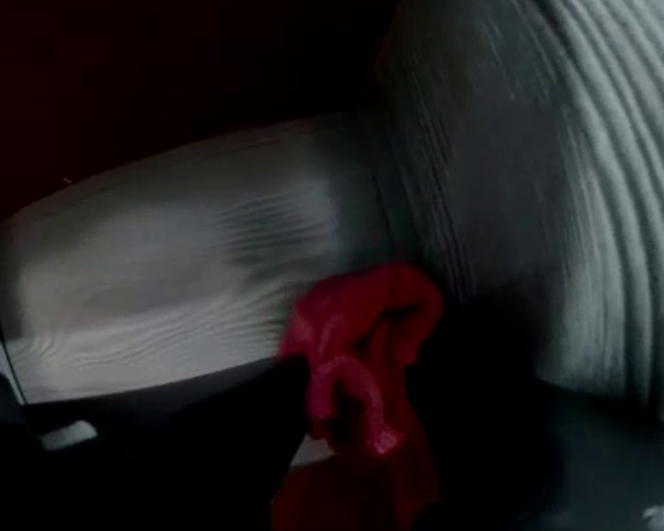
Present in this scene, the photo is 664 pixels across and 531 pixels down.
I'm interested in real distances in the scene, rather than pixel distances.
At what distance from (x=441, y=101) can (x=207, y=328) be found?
14.9 centimetres

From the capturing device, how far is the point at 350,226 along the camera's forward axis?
0.138m

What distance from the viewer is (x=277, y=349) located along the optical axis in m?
0.140

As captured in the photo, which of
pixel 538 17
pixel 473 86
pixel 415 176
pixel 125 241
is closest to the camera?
pixel 538 17

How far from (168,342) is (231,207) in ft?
0.274

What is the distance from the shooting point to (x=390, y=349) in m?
0.098

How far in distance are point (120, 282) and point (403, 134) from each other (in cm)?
16.6

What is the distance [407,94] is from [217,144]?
0.339 feet

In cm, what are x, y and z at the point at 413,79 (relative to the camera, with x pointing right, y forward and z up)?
(2.7, 6.9, 6.1)

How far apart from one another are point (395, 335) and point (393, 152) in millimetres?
78

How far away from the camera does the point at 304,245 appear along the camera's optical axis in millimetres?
137

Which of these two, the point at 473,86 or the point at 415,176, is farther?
the point at 415,176

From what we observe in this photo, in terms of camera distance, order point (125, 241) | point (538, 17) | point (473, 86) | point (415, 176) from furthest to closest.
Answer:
point (125, 241)
point (415, 176)
point (473, 86)
point (538, 17)

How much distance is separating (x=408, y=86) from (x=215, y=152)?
0.105 m

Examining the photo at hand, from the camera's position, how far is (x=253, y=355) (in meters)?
0.139

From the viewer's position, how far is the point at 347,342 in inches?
3.99

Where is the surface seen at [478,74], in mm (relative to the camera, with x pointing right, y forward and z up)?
(34, 44, 43)

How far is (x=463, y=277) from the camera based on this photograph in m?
0.095

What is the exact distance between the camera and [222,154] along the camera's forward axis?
5.01 inches

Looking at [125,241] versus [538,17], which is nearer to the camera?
[538,17]

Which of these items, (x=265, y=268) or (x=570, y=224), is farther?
(x=265, y=268)

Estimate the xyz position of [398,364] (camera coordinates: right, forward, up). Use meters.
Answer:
(0.025, 0.097, -0.039)

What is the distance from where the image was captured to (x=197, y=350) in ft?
0.446
